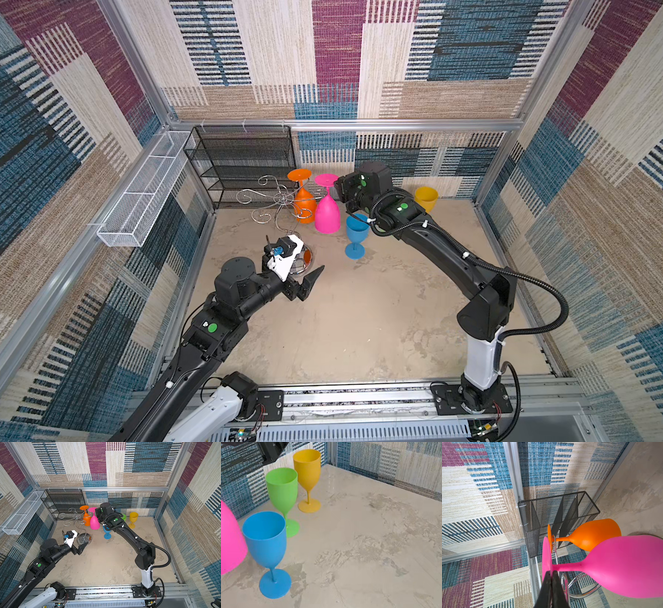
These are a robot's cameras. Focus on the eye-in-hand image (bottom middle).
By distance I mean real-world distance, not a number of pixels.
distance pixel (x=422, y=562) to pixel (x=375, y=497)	264 mm
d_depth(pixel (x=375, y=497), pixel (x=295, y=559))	206 mm
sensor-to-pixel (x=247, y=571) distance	523 mm
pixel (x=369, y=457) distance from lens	891 mm
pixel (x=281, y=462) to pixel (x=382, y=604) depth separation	282 mm
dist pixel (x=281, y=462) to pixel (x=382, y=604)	544 mm
